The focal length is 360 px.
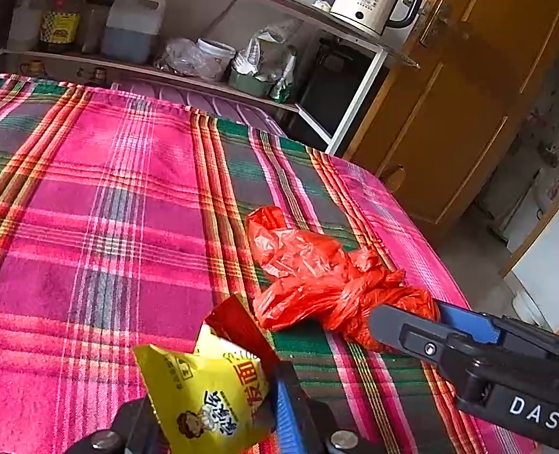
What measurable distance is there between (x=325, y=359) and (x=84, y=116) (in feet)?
0.944

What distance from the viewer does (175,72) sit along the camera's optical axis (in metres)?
0.983

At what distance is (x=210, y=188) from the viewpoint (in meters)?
0.270

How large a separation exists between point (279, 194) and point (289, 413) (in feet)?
0.779

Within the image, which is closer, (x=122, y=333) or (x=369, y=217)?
(x=122, y=333)

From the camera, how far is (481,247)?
254.2 centimetres

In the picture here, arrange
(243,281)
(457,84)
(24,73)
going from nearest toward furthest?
1. (243,281)
2. (24,73)
3. (457,84)

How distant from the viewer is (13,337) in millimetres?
110

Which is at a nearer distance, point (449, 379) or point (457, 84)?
point (449, 379)

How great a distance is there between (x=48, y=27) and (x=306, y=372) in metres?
1.091

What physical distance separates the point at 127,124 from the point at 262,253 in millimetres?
200

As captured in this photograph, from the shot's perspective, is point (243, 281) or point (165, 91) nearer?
point (243, 281)

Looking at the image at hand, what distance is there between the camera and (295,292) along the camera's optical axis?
0.180m

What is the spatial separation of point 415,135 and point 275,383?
4.011 ft

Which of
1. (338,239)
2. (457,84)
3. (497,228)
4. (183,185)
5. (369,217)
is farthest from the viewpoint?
(497,228)

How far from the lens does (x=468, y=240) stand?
2447 millimetres

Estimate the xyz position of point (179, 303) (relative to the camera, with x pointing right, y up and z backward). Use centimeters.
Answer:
(-4.9, -3.8, -16.8)

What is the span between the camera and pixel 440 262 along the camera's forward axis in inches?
14.60

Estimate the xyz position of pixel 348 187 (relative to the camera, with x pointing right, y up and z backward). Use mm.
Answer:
(80, 47, -405)

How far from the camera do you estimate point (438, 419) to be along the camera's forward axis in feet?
0.606

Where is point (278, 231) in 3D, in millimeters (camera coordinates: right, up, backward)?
(-1, -2, -207)

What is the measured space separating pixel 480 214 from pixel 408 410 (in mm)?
3322

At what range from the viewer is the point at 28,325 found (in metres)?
0.117
